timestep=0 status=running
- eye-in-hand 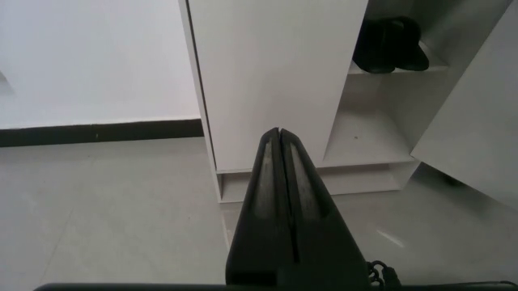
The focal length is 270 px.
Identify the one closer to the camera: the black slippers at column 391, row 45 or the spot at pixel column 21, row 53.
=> the black slippers at column 391, row 45
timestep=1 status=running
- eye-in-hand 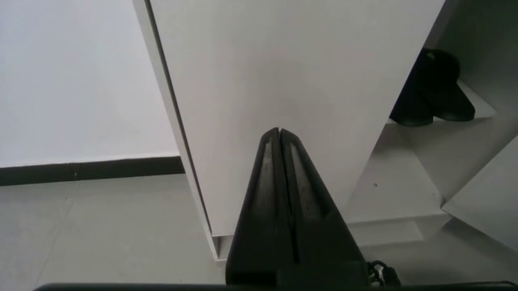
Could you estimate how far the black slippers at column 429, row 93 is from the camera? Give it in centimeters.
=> about 44.1 cm
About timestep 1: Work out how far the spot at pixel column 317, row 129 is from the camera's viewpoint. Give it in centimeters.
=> about 31.7 cm
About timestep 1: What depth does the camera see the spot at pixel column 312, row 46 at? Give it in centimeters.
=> about 23.7 cm
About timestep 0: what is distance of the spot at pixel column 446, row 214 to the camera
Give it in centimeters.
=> about 72.2 cm
